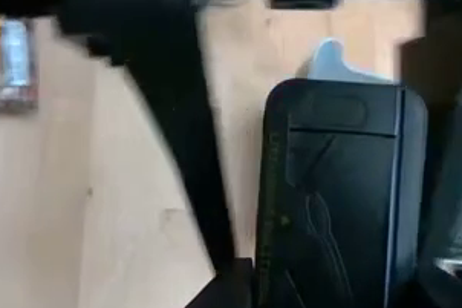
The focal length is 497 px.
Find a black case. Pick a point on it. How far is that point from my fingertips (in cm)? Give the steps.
Where the fingertips would meet: pixel (323, 277), depth: about 10.9 cm
Black case: pixel (332, 175), depth: about 9.1 cm
Ahead = object depth - fingertip depth = 9.1 - 10.9 = -1.8 cm
Right of the fingertips: about 0.0 cm
Down from the fingertips: about -2.2 cm
Distance = sqrt(ahead^2 + right^2 + down^2) = sqrt((-1.8)^2 + 0.0^2 + (-2.2)^2) = 2.8 cm
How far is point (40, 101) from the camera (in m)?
0.301
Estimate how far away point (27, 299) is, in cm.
27.3
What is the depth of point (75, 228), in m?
0.293
